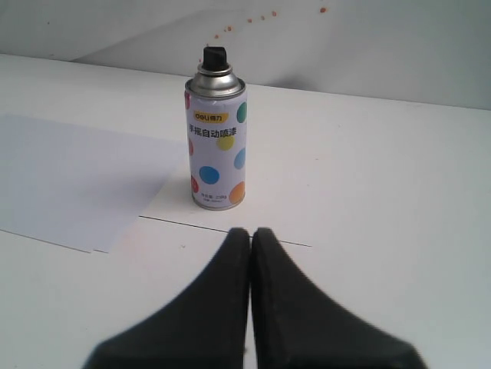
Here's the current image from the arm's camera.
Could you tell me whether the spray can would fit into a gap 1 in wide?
no
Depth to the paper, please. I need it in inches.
17.7 in
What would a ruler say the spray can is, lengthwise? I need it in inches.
6.6 in
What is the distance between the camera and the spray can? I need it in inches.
14.3 in
